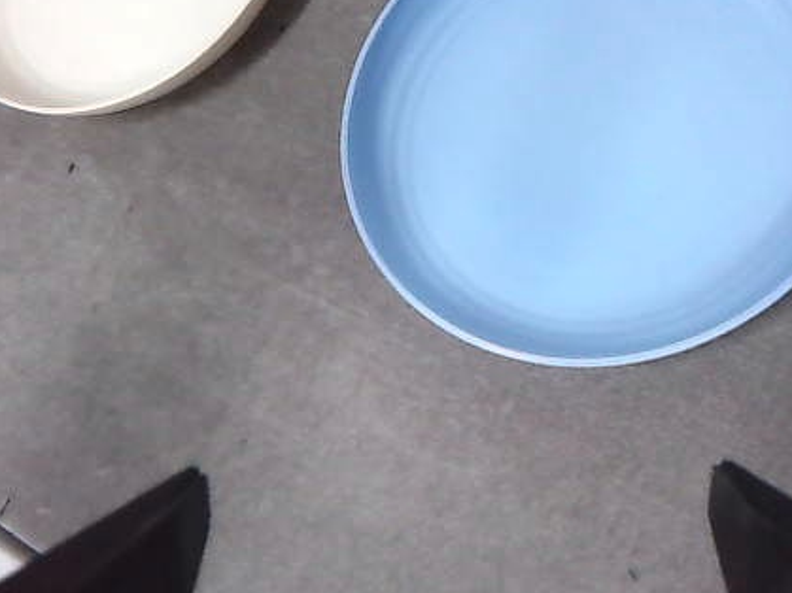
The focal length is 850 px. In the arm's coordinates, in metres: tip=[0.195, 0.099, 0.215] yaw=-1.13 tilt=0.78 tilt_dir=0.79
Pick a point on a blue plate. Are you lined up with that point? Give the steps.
Blue plate: at (615, 106)
Spot straight below the gripper: (632, 559)
Offset right in the picture ≈ 0.005 m, after correcting for the viewing angle (in raw pixels, the point is left of the landing spot)
Offset up in the picture ≈ 0.171 m
Picture right, in the arm's axes = (cos(yaw), sin(yaw)) = (cos(-1.13), sin(-1.13)) = (0.427, -0.904)
Picture up, in the arm's axes = (-sin(yaw), cos(yaw)) = (0.904, 0.427)
Move = offset right × picture right + offset up × picture up = 0.005 × (0.427, -0.904) + 0.171 × (0.904, 0.427) = (0.157, 0.068) m
Target = tip + move = (0.195, 0.099) + (0.157, 0.068) = (0.352, 0.167) m
Distance to move = √(0.157² + 0.068²) = 0.171 m
Lined up (within 0.02 m)? 0.171 ≥ 0.02, so no
